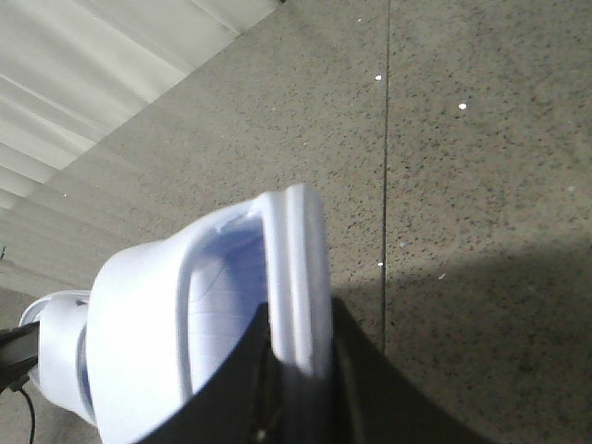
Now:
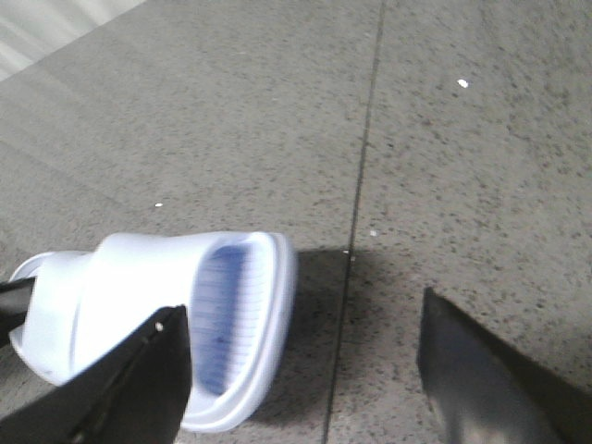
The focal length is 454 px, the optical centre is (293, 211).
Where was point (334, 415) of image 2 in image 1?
hidden
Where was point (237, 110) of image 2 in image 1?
[274, 158]
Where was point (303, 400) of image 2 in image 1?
hidden
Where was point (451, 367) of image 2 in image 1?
on the gripper
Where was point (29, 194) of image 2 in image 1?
[105, 257]
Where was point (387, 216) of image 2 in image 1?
[411, 228]
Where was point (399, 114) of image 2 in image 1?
[411, 140]
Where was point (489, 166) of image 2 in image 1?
[493, 173]
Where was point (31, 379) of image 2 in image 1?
hidden
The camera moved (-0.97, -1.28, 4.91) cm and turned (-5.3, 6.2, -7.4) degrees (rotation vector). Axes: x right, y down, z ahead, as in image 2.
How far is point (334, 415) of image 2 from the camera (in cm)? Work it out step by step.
In image 1: hidden, so can't triangulate
Depth ≈ 24.1 cm
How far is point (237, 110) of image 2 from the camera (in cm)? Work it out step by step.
In image 1: (274, 158)
Lens distortion: small
Without the rotation = (274, 158) rotated by (5.3, -6.2, 7.4) degrees = (234, 109)
Disparity in x = 234 - 237 = -3 px, too small to triangulate
Depth ≈ 42.5 cm
